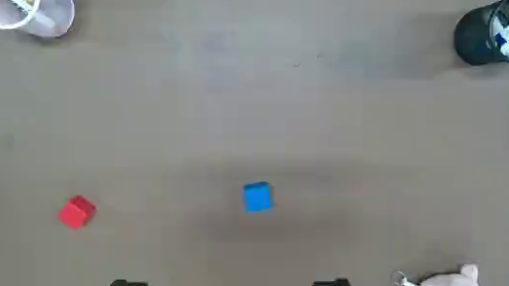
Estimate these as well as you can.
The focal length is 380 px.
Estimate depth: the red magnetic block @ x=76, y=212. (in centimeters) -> 56.8 cm
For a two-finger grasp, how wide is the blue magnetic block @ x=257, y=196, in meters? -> 0.045 m
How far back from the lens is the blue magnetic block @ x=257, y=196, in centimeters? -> 56.6 cm
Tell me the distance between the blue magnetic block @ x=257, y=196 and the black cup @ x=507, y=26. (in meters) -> 0.396 m
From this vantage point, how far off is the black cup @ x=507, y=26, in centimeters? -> 46.7 cm
